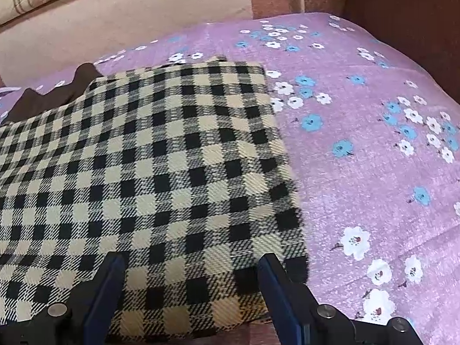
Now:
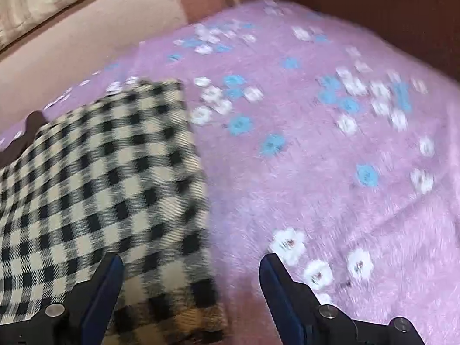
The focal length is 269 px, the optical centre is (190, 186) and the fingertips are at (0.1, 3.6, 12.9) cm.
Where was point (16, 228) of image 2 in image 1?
[60, 174]
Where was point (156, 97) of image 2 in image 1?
[239, 75]
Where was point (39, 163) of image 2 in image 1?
[98, 111]
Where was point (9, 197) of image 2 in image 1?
[54, 140]
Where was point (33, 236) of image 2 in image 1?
[82, 185]
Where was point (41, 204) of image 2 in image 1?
[96, 153]
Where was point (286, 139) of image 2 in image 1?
[353, 145]
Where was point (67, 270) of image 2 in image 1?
[120, 228]
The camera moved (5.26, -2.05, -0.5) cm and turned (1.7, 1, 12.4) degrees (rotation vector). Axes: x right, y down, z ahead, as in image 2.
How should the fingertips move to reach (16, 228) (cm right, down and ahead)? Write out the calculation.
Same point in image 1: (60, 174)
Lens distortion: too large to triangulate
Depth ≈ 22.2 cm
Right of the camera ≈ -17.2 cm
Down from the camera ≈ 4.2 cm
Offset = (right, down, depth) - fingertips = (-17.2, 4.2, 22.2) - (0.1, 3.6, 12.9) = (-17.3, 0.6, 9.3) cm
Between the fingers? no
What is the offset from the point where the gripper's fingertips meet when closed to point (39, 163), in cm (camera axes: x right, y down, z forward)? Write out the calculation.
Same point in image 1: (98, 111)
Lens distortion: too large to triangulate
Depth ≈ 25.8 cm
Right of the camera ≈ -16.5 cm
Down from the camera ≈ -2.5 cm
Offset = (right, down, depth) - fingertips = (-16.5, -2.5, 25.8) - (0.1, 3.6, 12.9) = (-16.6, -6.1, 12.9) cm
Between the fingers? no
